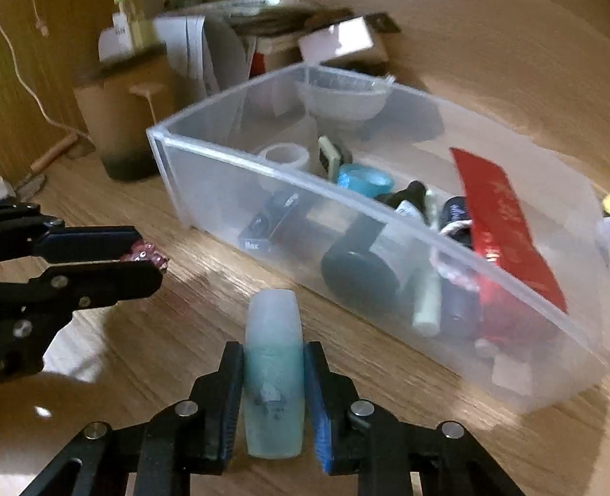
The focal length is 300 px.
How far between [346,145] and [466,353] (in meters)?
0.207

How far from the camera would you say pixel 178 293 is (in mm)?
163

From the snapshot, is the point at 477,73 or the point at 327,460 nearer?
the point at 327,460

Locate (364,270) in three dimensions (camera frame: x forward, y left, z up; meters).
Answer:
(0.124, -0.025, -0.009)

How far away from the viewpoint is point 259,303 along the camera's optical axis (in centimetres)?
13.1

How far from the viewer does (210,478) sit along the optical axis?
0.316ft

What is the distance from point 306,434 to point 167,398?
0.227 ft

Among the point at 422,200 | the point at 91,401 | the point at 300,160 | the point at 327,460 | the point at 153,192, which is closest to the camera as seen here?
the point at 327,460

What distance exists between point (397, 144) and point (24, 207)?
27.0cm

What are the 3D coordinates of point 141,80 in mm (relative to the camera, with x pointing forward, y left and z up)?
(180, 120, 134)

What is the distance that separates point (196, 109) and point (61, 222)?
99 millimetres

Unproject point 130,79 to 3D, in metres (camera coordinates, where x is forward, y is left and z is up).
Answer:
(0.172, 0.126, 0.133)

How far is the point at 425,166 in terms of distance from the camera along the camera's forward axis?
9.12 inches

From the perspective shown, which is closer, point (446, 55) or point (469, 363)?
point (469, 363)

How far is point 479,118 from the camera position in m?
0.177

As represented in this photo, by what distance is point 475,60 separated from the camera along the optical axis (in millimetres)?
230

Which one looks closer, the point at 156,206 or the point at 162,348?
the point at 162,348

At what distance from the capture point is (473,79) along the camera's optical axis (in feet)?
0.804

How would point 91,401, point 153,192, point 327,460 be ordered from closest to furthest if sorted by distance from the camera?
point 327,460 < point 91,401 < point 153,192

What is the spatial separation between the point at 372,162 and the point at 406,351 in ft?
0.556

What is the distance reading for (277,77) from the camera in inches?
8.00

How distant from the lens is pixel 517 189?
19.0 cm

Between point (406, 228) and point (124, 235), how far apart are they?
0.427ft
